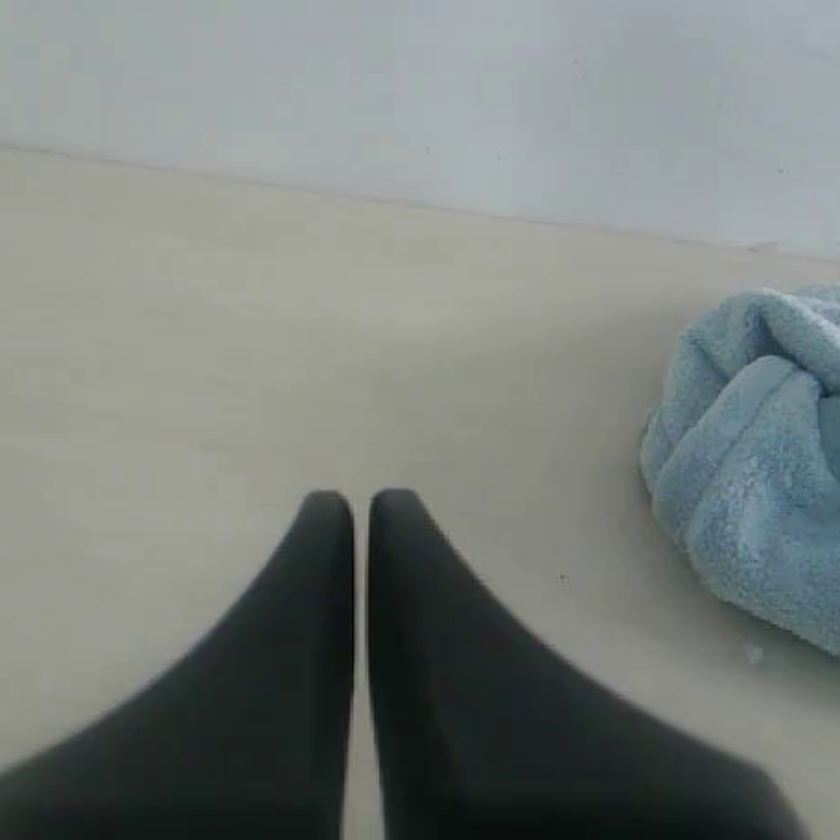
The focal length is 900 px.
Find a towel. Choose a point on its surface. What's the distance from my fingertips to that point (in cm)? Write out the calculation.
Where the fingertips would meet: pixel (373, 598), depth ≈ 12.0 cm
Towel: pixel (816, 474), depth ≈ 34.4 cm
Ahead = object depth - fingertip depth = 34.4 - 12.0 = 22.4 cm
Right of the fingertips ≈ 17.0 cm
Down from the fingertips ≈ 1.2 cm
Straight-line distance = √(ahead² + right² + down²) = √(22.4² + 17.0² + 1.2²) = 28.1 cm
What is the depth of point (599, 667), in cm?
34.3
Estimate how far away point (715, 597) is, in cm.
38.2
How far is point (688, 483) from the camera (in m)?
0.364
